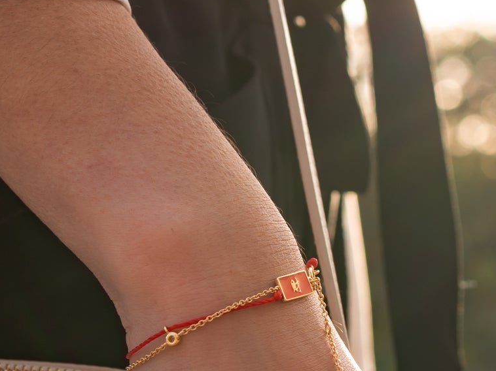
Q1. Say the depth of the red string bracelet seen at [261, 298]. I need it in meters. Just the number.
A1. 0.393

